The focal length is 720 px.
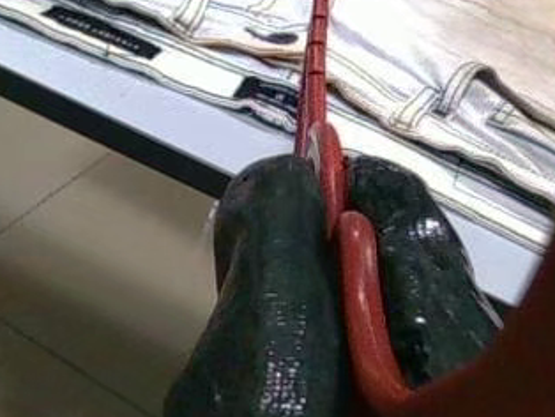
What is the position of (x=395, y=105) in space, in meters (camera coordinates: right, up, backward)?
(0.062, 0.055, -0.376)

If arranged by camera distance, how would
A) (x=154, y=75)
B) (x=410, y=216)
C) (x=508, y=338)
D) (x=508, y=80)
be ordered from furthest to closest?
1. (x=508, y=80)
2. (x=154, y=75)
3. (x=410, y=216)
4. (x=508, y=338)

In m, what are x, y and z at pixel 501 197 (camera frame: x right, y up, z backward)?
(0.107, 0.006, -0.345)

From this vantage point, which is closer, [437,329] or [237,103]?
[437,329]

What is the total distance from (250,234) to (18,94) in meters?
0.267

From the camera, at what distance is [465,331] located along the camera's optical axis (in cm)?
6.2

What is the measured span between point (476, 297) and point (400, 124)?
0.975 ft

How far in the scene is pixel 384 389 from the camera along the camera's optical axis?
6.0cm

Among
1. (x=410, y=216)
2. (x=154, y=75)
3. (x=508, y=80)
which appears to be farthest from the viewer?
(x=508, y=80)

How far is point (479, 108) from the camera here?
0.395 metres

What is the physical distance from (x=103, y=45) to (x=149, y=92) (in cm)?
3.6

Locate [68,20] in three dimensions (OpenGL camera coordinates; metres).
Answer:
(-0.102, 0.091, -0.344)

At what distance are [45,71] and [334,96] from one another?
0.143 meters

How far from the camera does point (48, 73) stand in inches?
12.32

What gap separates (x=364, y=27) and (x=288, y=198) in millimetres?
361

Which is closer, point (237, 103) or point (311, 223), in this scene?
point (311, 223)

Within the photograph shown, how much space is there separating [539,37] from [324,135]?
47.7 centimetres

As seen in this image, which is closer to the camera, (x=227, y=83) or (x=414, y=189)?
(x=414, y=189)

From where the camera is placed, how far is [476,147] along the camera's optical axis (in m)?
0.365

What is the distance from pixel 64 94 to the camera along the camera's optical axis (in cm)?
30.6

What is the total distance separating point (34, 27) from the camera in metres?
0.332

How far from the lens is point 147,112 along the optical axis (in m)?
0.315

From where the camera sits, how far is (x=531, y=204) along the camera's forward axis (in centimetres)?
34.7
